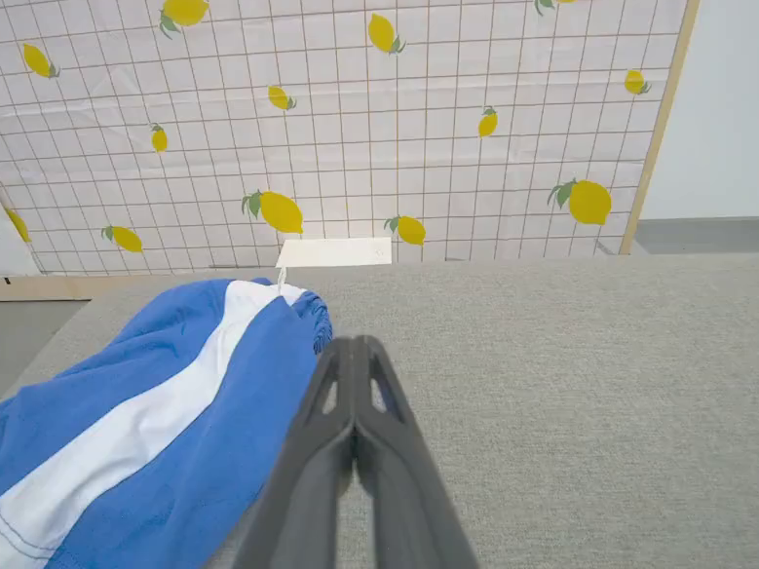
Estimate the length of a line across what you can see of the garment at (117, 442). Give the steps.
True size: about 12.2 cm
Endpoints: (43, 382), (228, 532)
Apparent size = sqrt((228 - 43)^2 + (532 - 382)^2) = 238 px
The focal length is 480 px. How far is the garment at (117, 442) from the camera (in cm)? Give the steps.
Depth = focal length * true size / apparent size = 480 * 12.2 / 238 = 24.6 cm
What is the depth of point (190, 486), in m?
0.224
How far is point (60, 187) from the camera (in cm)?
95.7
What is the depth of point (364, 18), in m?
0.749
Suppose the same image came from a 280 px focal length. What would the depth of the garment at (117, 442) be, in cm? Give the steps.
Depth = focal length * true size / apparent size = 280 * 12.2 / 238 = 14.4 cm
